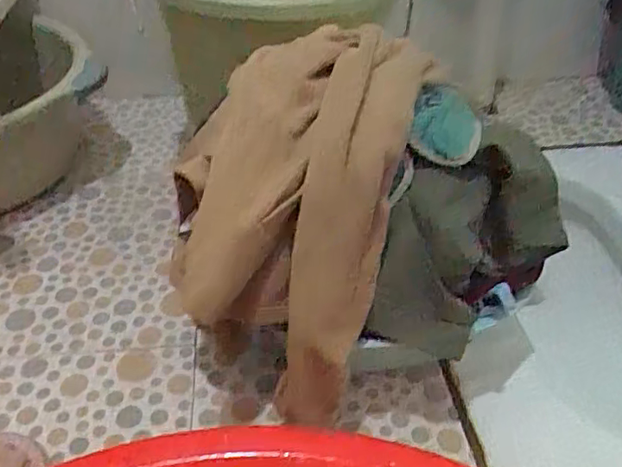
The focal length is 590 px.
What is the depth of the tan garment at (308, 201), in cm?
49.6
